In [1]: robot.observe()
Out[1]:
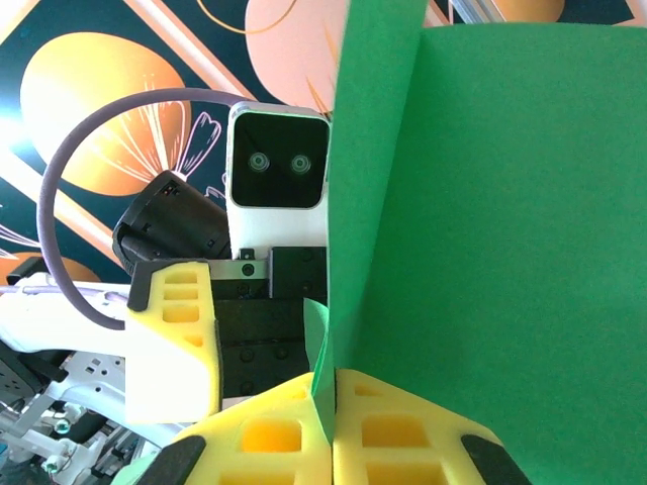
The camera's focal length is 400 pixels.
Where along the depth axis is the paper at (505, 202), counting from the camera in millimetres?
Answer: approximately 150 millimetres
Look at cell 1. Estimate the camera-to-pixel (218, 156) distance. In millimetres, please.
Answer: approximately 684 millimetres
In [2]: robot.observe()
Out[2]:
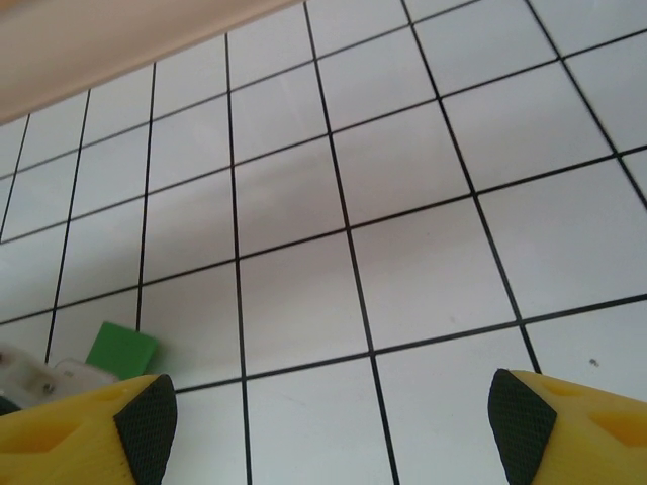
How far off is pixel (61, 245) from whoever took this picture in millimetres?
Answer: approximately 419 millimetres
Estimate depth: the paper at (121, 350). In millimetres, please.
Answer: approximately 326 millimetres
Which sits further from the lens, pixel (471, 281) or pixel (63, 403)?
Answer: pixel (471, 281)
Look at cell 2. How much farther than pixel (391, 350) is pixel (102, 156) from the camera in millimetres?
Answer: approximately 178 millimetres
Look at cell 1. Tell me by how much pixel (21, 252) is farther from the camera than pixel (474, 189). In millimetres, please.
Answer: approximately 511 millimetres
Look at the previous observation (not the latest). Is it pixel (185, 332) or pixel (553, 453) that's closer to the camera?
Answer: pixel (185, 332)
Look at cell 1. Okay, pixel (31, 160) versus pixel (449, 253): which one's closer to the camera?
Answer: pixel (449, 253)
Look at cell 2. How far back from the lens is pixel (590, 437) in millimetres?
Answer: approximately 61 millimetres
